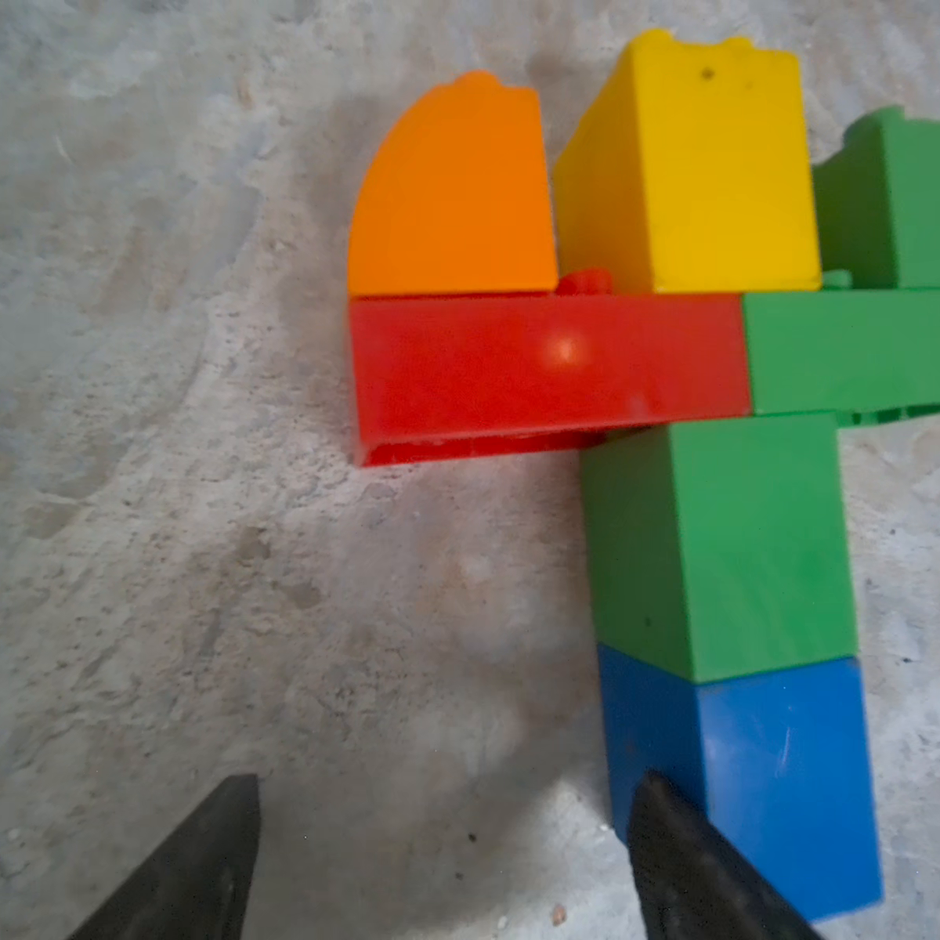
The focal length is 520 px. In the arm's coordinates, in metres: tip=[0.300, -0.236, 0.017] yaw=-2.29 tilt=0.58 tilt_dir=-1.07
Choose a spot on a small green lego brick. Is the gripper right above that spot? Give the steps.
Small green lego brick: at (709, 500)
Where the gripper would land: (437, 777)
Error right in the picture ≈ 0.038 m
Error up in the picture ≈ 0.048 m
Picture right, in the arm's axes = (cos(yaw), sin(yaw)) = (cos(-2.29), sin(-2.29)) = (-0.659, -0.752)
Picture up, in the arm's axes = (-sin(yaw), cos(yaw)) = (0.752, -0.659)
Move = error right · picture right + error up · picture up = 0.038 · (-0.659, -0.752) + 0.048 · (0.752, -0.659) = (0.011, -0.060) m
Goal = tip + move = (0.300, -0.236) + (0.011, -0.060) = (0.311, -0.296) m
Length of the move = √(0.011² + (-0.060)²) = 0.061 m
Lined up (within 0.02 m)? 0.061 ≥ 0.02, so no
